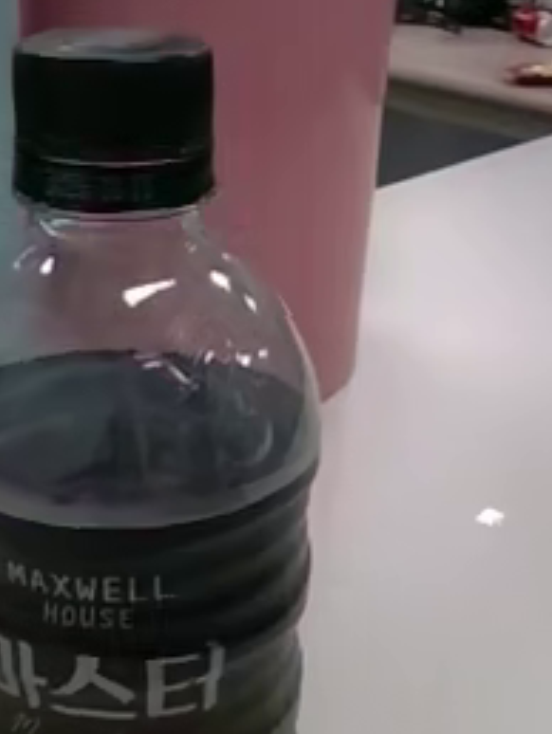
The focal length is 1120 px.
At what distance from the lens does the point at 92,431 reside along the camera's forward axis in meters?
0.167

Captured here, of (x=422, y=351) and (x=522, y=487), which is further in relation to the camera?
(x=422, y=351)

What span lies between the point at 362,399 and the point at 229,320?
0.319 meters

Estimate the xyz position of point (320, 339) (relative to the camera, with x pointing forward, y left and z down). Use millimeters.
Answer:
(470, -18, -10)

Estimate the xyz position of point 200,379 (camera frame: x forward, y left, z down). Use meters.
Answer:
(0.171, 0.012, 0.002)

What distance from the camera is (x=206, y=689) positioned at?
18.5 cm

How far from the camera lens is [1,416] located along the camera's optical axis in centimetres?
17.1

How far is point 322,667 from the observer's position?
12.60 inches

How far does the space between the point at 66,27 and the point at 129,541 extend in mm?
280

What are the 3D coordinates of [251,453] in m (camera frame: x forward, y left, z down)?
(0.175, 0.004, 0.014)

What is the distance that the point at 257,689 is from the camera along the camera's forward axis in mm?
194

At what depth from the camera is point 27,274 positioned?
6.88 inches

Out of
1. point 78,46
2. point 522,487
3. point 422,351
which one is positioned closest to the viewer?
point 78,46

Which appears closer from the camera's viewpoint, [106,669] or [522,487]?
[106,669]

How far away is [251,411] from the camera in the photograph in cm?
17.5

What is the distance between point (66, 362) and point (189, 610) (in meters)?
0.044

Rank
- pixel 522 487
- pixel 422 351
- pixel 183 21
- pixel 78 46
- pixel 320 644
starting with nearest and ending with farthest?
pixel 78 46
pixel 320 644
pixel 183 21
pixel 522 487
pixel 422 351

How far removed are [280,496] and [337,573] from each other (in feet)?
0.631

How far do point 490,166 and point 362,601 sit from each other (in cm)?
55.9

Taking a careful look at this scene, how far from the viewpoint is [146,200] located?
16.7 centimetres

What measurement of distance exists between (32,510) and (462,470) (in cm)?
28.8

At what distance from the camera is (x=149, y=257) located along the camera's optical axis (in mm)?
171
